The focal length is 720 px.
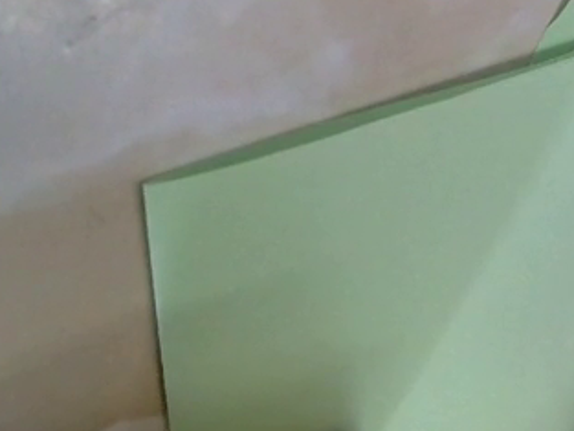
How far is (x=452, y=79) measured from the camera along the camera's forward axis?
0.089 meters

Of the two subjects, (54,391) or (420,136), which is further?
(420,136)

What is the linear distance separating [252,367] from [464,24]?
0.159ft

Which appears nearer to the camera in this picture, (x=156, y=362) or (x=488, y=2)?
(x=156, y=362)

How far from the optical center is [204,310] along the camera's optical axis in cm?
6.9

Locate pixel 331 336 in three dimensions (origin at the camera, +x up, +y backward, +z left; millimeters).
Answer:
(-14, -83, -5)

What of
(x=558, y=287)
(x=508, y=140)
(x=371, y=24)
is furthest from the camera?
(x=558, y=287)

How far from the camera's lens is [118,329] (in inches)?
2.47

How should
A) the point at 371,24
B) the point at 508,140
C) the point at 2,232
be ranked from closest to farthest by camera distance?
the point at 2,232 → the point at 371,24 → the point at 508,140

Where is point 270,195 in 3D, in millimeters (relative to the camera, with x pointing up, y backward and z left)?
(2, -70, 1)

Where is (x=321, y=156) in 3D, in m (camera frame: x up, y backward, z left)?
(0.006, -0.074, -0.004)

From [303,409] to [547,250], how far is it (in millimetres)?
56

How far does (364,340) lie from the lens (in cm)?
8.7

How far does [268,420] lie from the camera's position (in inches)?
3.14

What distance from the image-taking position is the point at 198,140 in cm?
6.3

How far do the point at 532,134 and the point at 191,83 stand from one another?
0.200 feet

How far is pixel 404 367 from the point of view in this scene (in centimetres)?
9.6

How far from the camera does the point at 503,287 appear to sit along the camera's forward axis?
109 mm

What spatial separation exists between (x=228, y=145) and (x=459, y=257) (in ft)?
0.147

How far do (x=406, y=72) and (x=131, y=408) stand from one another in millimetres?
46

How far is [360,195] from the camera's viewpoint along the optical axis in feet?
0.260

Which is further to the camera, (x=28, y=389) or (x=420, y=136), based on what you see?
(x=420, y=136)
